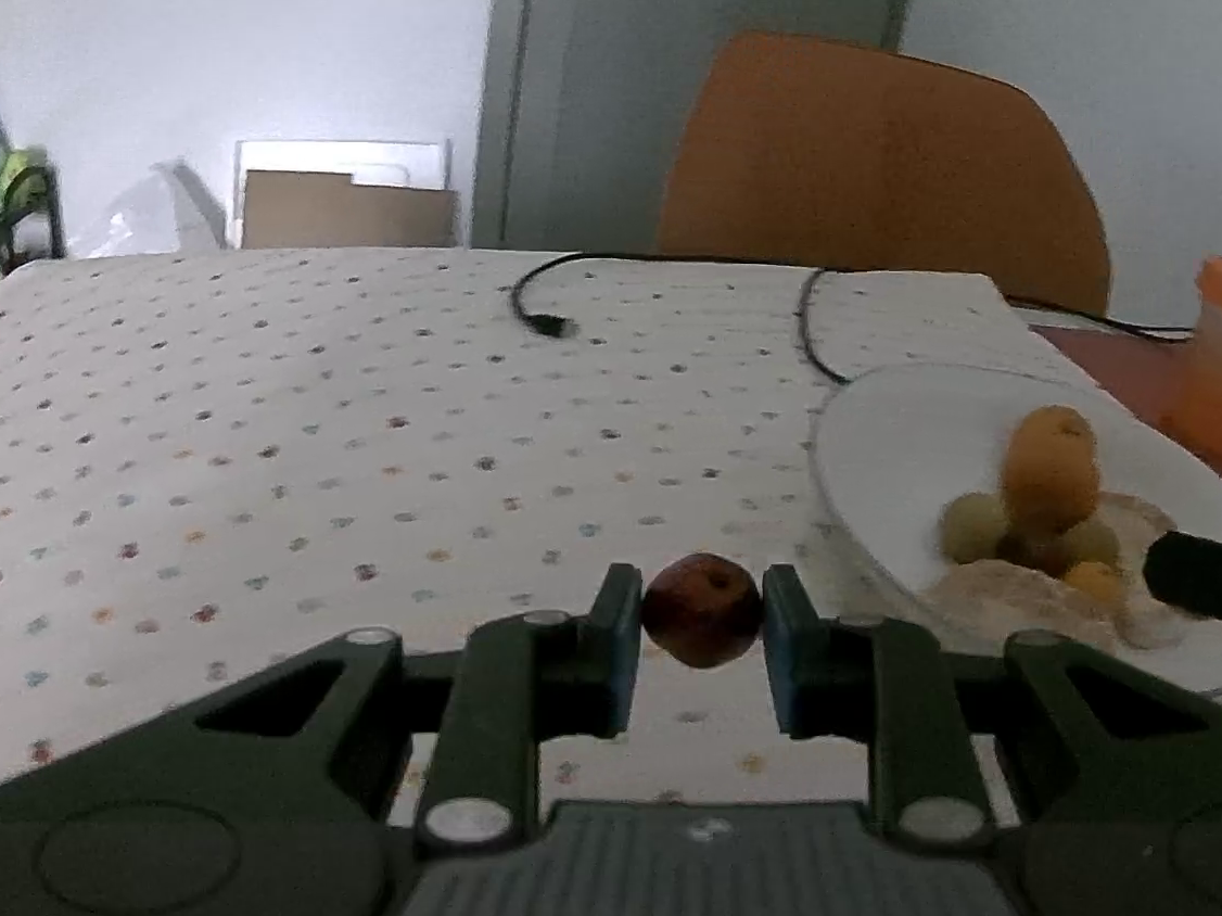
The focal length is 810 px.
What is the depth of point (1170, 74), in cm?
94.4
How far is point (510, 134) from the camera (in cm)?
154.7
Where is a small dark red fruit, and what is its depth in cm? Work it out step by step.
Pixel: (702, 608)
Edges: (680, 559), (724, 664)
Apparent size = sqrt((724 - 680)**2 + (664 - 559)**2) = 114 px
True size ~ 2.1 cm
Distance from the camera = focal length * true size / apparent size = 810 * 2.1 / 114 = 14.9 cm
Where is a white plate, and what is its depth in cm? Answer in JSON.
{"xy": [890, 429], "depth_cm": 32.6}
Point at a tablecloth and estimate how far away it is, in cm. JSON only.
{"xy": [228, 450], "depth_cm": 27.6}
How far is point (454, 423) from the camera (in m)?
0.320
